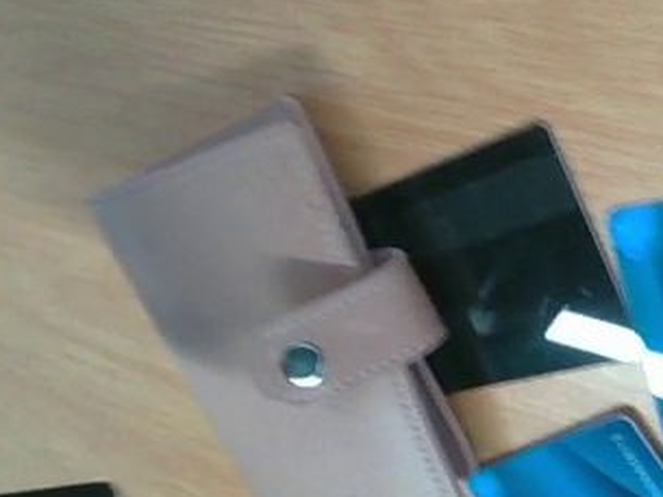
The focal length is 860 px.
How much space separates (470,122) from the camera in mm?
177

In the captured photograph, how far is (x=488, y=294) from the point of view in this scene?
0.626 feet

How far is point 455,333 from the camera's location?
0.200m

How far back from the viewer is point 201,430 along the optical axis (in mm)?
278

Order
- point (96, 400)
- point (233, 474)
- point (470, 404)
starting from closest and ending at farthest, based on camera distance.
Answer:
point (470, 404) < point (233, 474) < point (96, 400)

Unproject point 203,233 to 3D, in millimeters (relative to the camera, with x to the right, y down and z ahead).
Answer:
(-30, -3, 211)

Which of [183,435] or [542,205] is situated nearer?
[542,205]

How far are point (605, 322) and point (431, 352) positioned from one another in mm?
47

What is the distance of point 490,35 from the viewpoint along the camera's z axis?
168 mm

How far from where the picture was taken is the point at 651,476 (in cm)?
18.1

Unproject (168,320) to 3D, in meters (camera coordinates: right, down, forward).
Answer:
(-0.042, 0.019, 0.233)

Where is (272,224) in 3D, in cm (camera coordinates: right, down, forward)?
(-1.3, -0.5, 19.6)

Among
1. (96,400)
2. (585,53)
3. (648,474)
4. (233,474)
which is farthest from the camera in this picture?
(96,400)

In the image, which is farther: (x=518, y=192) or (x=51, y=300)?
(x=51, y=300)

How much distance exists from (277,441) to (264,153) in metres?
0.079

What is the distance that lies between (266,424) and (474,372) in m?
0.058

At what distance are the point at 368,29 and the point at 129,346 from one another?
0.144 meters

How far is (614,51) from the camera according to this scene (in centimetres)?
15.4

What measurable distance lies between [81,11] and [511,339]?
0.139 metres

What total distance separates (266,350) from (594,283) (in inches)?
2.85

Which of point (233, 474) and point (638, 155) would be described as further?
point (233, 474)

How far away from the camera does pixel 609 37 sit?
15.3cm

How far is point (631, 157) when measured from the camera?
0.522 ft
